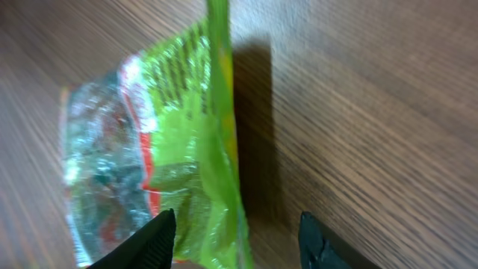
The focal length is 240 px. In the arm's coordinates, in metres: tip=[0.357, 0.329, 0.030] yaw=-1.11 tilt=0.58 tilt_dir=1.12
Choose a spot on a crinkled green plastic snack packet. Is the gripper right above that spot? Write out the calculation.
Crinkled green plastic snack packet: at (150, 150)
Spot straight below the gripper: (264, 199)
Gap right in the picture ~ -0.060 m
Gap up in the picture ~ 0.027 m
Picture right, in the arm's axes = (cos(yaw), sin(yaw)) = (cos(-1.11), sin(-1.11)) = (0.445, -0.896)
Picture up, in the arm's axes = (-sin(yaw), cos(yaw)) = (0.896, 0.445)
Move = gap right * picture right + gap up * picture up = -0.060 * (0.445, -0.896) + 0.027 * (0.896, 0.445) = (-0.003, 0.066) m
Goal = tip + move = (0.357, 0.329) + (-0.003, 0.066) = (0.354, 0.395) m
Distance to move = sqrt((-0.003)**2 + 0.066**2) = 0.066 m
Lined up (within 0.02 m)? 0.066 >= 0.02, so no
